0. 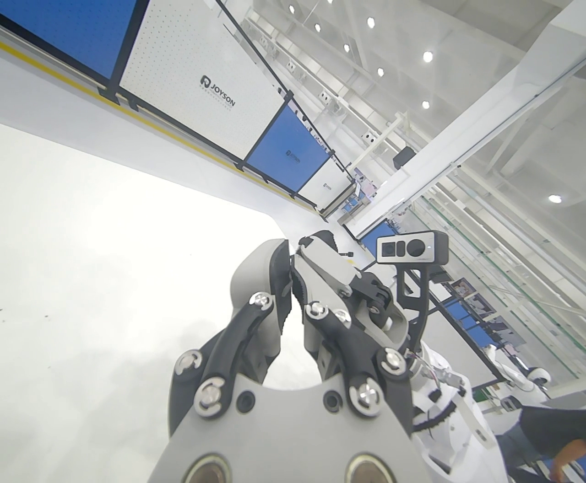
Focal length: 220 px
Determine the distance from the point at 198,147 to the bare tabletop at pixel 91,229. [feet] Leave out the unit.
7.1
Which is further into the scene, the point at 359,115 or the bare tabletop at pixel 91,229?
point at 359,115
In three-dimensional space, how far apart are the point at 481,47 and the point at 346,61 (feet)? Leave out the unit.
10.4
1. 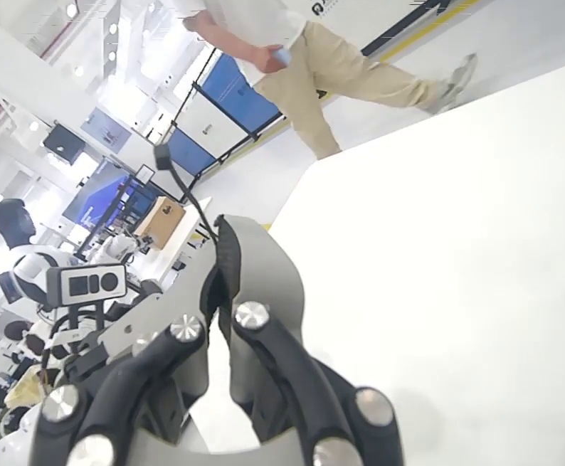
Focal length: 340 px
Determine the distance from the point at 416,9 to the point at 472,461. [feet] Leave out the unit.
8.7
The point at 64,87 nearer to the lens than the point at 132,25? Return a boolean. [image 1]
True
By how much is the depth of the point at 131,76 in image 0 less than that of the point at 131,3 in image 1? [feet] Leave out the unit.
11.9
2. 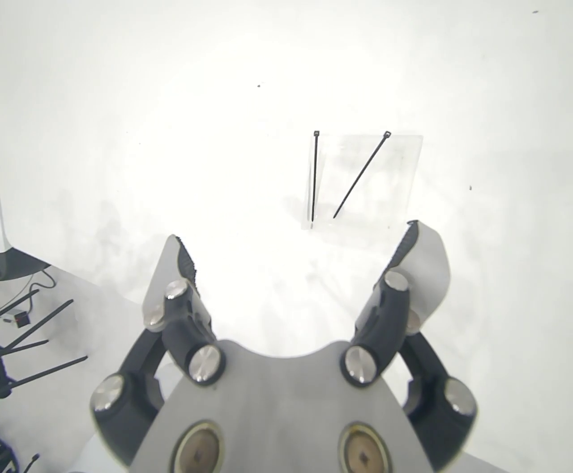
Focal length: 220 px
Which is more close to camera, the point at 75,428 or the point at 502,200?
point at 502,200
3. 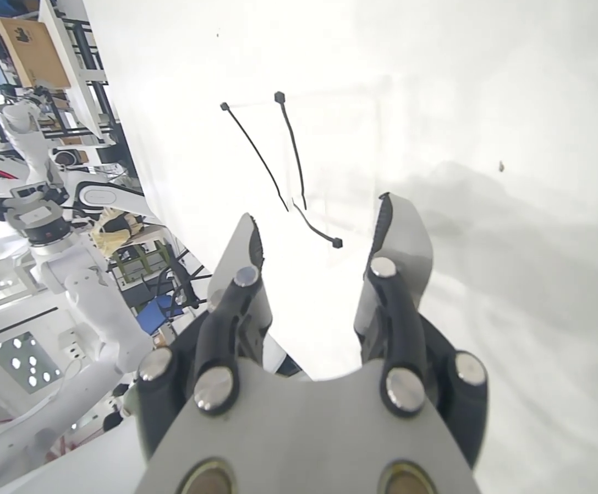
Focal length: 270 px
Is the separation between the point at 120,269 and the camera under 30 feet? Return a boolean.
True
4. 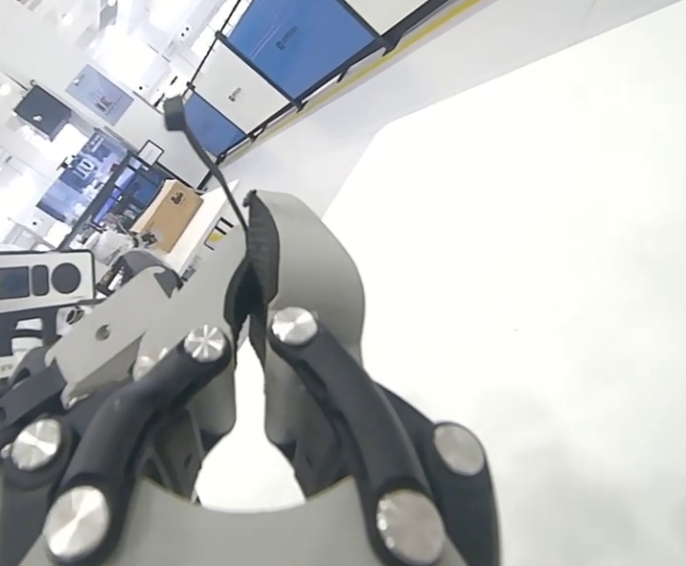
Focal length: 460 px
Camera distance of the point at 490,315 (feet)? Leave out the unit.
1.1
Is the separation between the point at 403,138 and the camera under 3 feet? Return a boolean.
True
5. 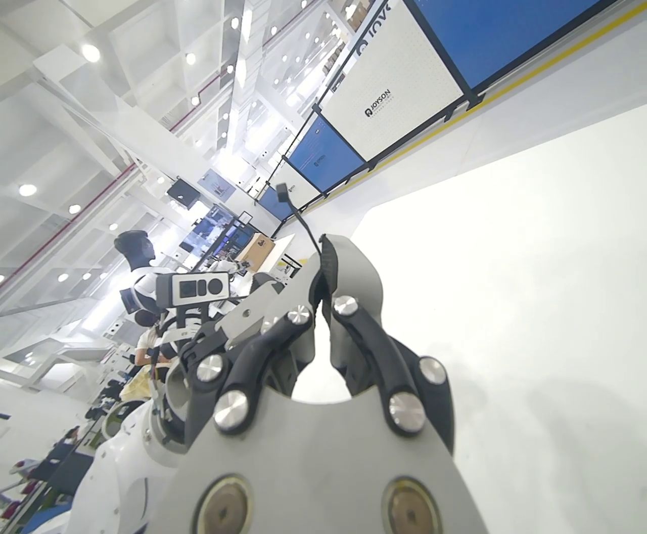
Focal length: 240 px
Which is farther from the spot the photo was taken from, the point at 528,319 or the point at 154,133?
point at 154,133
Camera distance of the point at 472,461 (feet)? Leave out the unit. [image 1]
0.8
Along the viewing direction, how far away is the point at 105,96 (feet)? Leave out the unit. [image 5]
13.0
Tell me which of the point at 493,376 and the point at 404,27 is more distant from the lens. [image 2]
point at 493,376
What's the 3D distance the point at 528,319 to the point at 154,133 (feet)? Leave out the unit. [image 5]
19.8
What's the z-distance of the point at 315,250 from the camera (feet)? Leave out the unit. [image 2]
0.8
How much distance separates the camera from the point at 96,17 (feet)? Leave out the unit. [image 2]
0.9
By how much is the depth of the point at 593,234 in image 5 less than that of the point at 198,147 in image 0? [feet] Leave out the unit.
6.0
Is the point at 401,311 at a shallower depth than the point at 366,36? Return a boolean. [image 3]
True
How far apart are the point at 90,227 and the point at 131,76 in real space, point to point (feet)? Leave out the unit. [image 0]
6.5
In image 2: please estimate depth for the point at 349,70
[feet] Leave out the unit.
0.7
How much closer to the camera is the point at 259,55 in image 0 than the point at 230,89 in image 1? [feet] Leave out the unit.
5.3
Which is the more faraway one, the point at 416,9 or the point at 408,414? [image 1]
point at 416,9
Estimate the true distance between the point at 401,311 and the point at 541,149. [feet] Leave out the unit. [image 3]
0.3
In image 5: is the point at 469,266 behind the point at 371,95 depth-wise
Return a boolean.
False
